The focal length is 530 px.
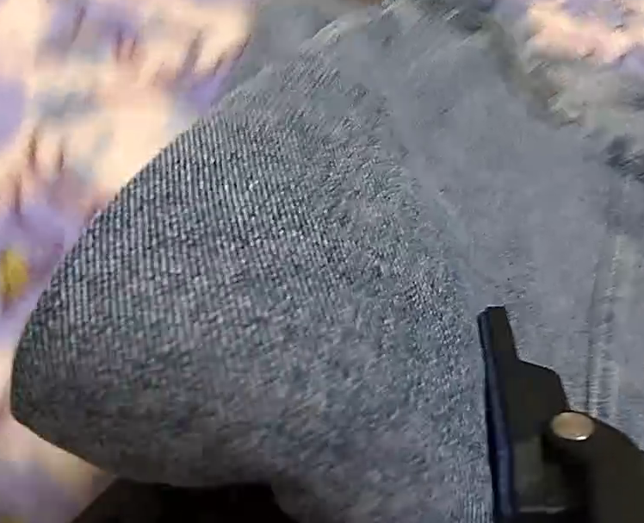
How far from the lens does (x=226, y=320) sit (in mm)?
66

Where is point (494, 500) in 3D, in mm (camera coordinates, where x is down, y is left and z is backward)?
(36, -24, -71)

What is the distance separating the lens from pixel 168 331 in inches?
2.49

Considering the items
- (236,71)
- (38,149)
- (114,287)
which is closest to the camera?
(114,287)

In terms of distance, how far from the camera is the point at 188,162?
79 mm

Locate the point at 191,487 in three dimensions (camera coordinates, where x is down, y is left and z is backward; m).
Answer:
(0.032, 0.020, -0.071)

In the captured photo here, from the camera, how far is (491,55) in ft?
0.737

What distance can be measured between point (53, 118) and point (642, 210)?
0.249m

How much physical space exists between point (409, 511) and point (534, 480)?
1.9 cm

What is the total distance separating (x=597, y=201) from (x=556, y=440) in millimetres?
164

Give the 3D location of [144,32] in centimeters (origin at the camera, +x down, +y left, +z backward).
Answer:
(-9.4, 8.1, -20.7)

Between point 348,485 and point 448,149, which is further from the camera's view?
point 448,149

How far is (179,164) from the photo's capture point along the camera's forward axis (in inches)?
3.07

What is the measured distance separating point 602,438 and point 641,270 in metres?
0.149

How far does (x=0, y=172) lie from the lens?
164 mm

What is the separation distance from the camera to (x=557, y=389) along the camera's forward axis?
0.289ft

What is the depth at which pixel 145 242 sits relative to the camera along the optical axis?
69 mm

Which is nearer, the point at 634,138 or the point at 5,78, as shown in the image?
the point at 5,78

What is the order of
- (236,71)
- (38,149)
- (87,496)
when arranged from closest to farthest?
1. (87,496)
2. (38,149)
3. (236,71)

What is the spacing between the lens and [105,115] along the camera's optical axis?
18.3 centimetres

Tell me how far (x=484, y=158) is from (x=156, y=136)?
12.7 centimetres

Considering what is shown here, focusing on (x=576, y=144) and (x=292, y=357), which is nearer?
(x=292, y=357)

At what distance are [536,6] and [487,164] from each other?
16.5 centimetres
